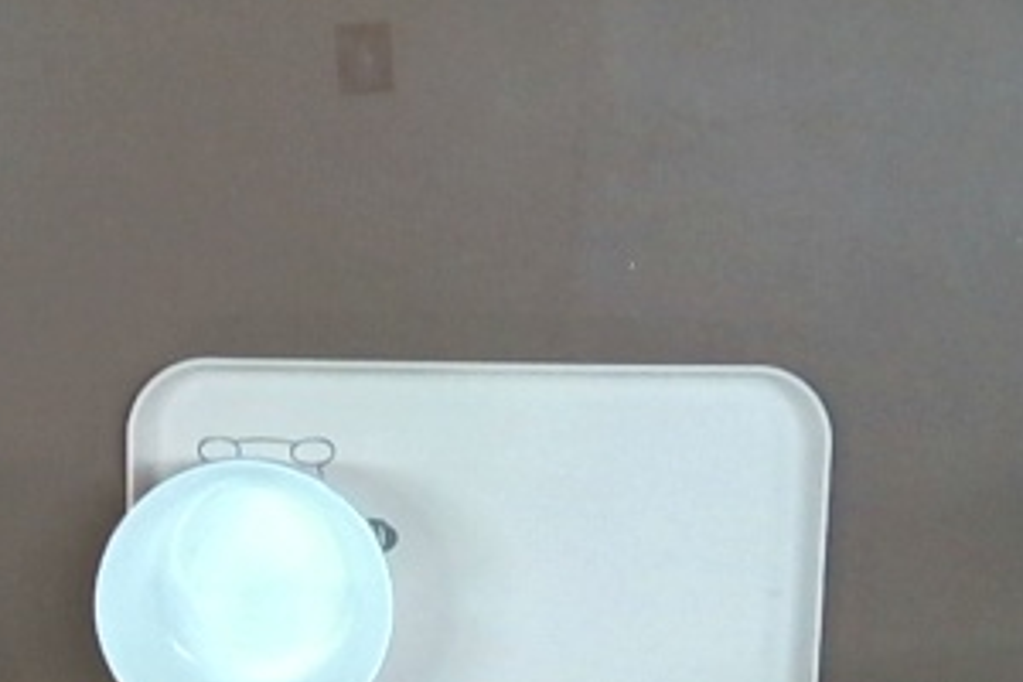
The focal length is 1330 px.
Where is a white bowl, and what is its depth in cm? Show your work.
Position in the image: (247, 591)
Opposite edges: (97, 605), (390, 605)
Span in pixels = 390 - 97 = 293 px
Actual span ~ 11.8 cm
Distance = focal length * actual span / span in pixels = 1330 * 11.8 / 293 = 53.6 cm
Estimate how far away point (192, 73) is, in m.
0.561
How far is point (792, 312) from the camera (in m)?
0.578
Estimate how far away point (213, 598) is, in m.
0.569
